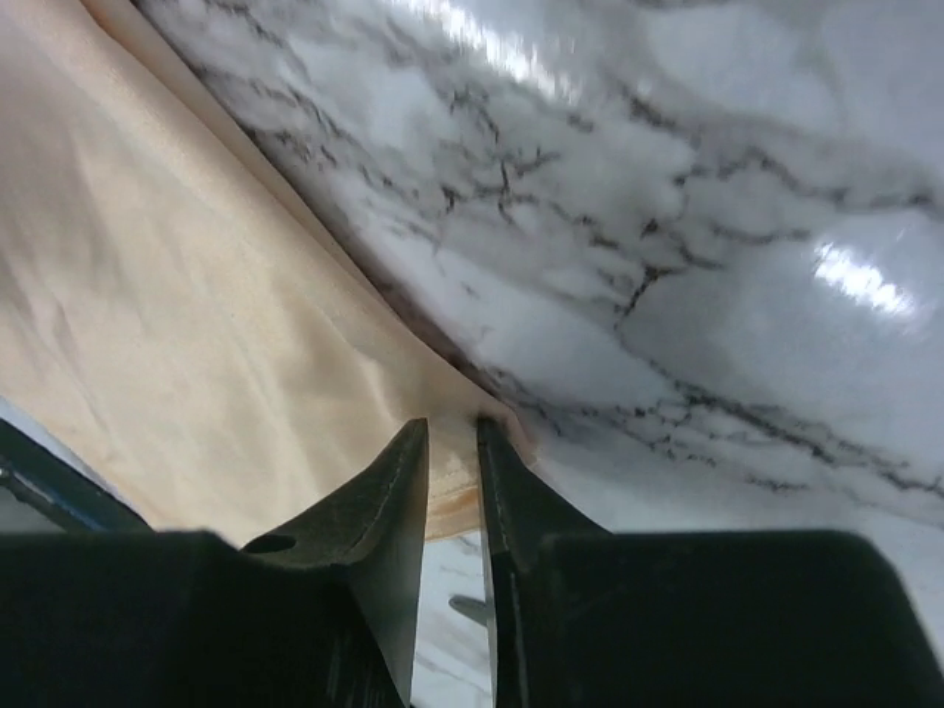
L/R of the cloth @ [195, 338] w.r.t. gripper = left
